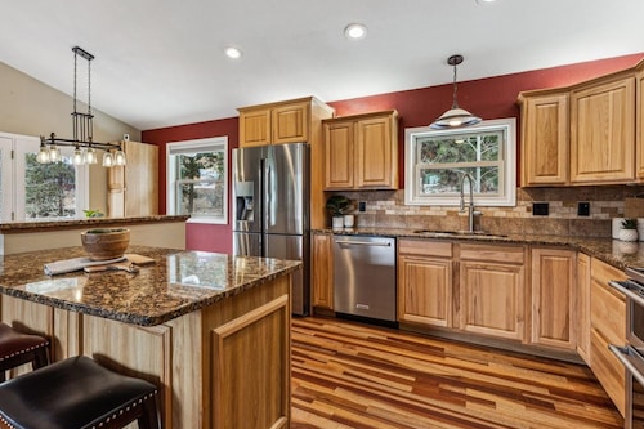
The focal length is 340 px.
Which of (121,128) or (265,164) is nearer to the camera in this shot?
(265,164)

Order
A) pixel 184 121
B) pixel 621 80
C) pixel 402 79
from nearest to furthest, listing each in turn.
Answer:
pixel 621 80 → pixel 402 79 → pixel 184 121

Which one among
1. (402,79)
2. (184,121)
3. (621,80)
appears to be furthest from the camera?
(184,121)

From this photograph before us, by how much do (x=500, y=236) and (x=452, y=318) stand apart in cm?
81

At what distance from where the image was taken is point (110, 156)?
3069 mm

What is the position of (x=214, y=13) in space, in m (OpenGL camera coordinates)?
(-0.92, 1.71, -2.76)

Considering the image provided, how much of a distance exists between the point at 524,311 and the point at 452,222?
3.48 ft

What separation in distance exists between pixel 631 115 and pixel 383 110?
6.51 feet

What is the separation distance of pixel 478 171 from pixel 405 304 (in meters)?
1.54

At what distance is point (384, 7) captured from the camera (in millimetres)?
2619

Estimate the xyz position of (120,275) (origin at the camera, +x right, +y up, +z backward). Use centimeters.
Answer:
(-87, -26, -141)

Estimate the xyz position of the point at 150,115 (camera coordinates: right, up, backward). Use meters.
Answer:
(-2.66, 1.53, -4.98)

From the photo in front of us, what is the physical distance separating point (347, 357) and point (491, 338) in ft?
4.05

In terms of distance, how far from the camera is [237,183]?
3841mm

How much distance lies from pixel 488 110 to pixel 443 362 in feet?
7.82

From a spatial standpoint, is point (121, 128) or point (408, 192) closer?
point (408, 192)

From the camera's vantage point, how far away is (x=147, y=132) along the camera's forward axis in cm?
552

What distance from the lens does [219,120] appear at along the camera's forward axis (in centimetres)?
492

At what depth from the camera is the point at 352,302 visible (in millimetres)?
3452

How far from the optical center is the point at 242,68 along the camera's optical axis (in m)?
3.57

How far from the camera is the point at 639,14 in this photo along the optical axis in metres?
2.70

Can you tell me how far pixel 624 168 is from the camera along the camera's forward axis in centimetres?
272

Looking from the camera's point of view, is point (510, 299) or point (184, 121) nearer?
point (510, 299)
